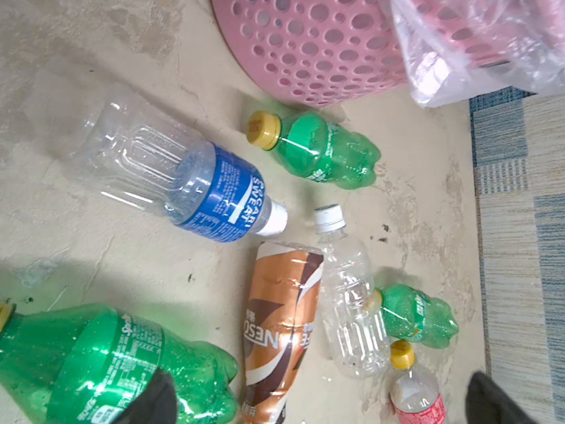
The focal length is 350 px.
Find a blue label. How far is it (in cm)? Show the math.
Location: (222, 220)
Edges: (208, 190), (259, 213)
Size in the image = sqrt((259 - 208)**2 + (213 - 190)**2) = 56 px
Physical size ~ 4.1 cm
Distance = focal length * physical size / size in the image = 350 * 4.1 / 56 = 25.6 cm
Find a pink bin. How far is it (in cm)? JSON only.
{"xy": [306, 31], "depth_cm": 28.0}
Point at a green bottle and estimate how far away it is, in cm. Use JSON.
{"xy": [75, 360], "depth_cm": 17.7}
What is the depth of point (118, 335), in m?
0.192
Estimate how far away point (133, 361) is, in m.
0.192
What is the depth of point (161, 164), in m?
0.217
